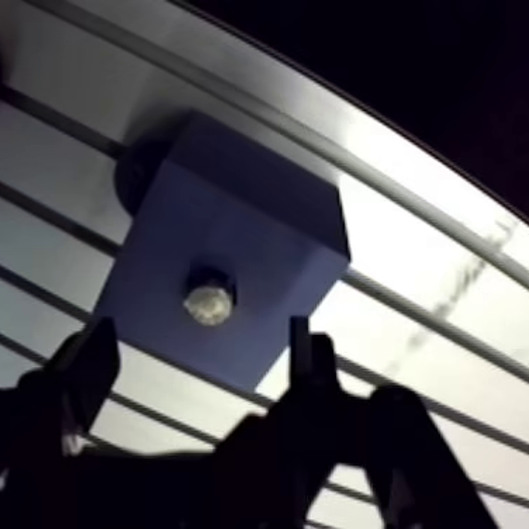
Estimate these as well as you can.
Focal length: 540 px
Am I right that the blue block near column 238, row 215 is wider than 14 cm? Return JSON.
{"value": false}
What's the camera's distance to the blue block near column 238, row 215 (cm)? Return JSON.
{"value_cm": 18.1}
